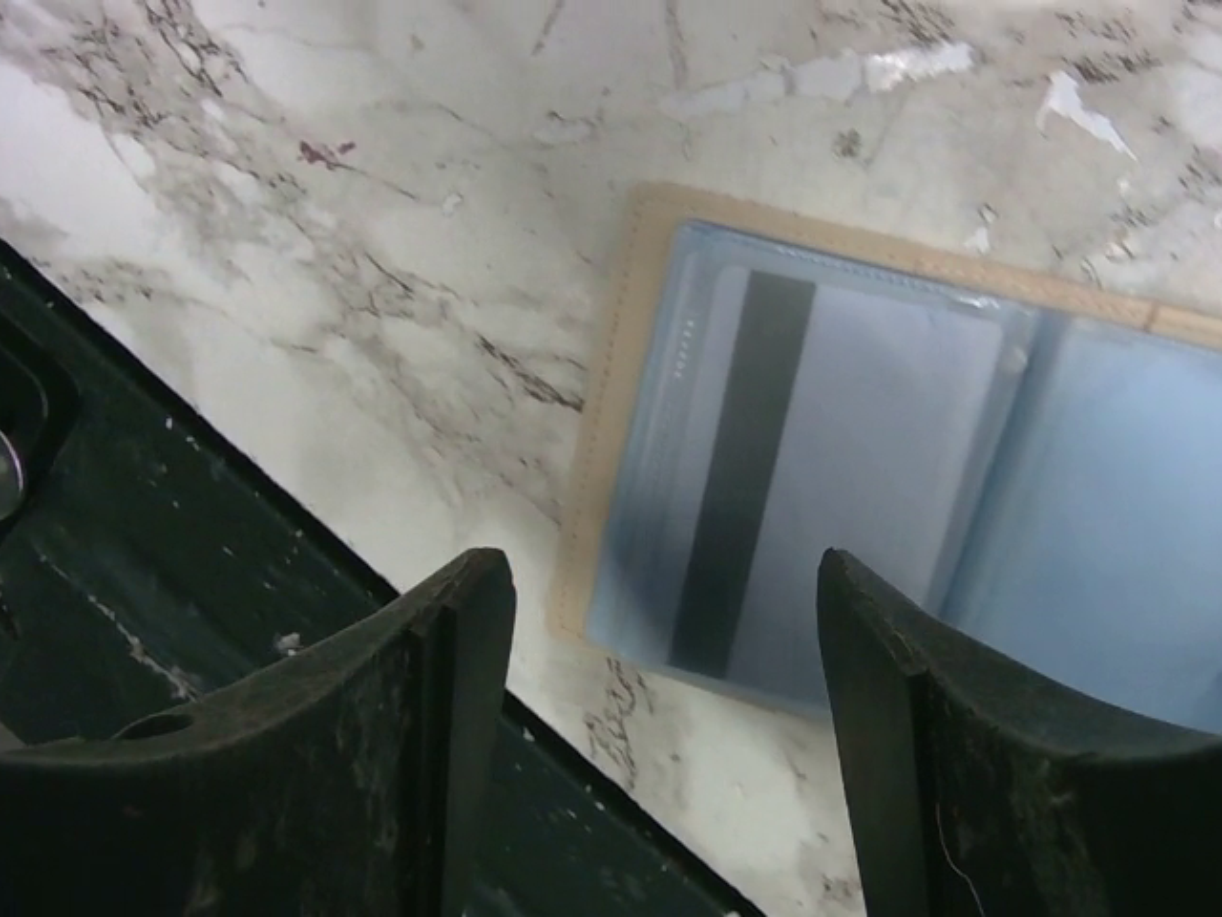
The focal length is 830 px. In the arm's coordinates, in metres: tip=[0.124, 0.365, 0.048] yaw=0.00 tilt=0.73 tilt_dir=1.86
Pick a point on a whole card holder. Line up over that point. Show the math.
Whole card holder: at (1148, 486)
Spot straight below the gripper: (707, 520)
Offset right in the image ≈ 0.087 m
Offset up in the image ≈ 0.011 m
Image right, in the arm's axes = (cos(yaw), sin(yaw)) = (cos(0.00), sin(0.00)) = (1.000, 0.000)
Image up, in the arm's axes = (-sin(yaw), cos(yaw)) = (0.000, 1.000)
Move = offset right · image right + offset up · image up = 0.087 · (1.000, 0.000) + 0.011 · (0.000, 1.000) = (0.087, 0.011) m
Goal = tip + move = (0.124, 0.365) + (0.087, 0.011) = (0.211, 0.376) m
Distance to move = √(0.087² + 0.011²) = 0.088 m
Lined up to begin with (within 0.02 m)? 0.088 ≥ 0.02, so no
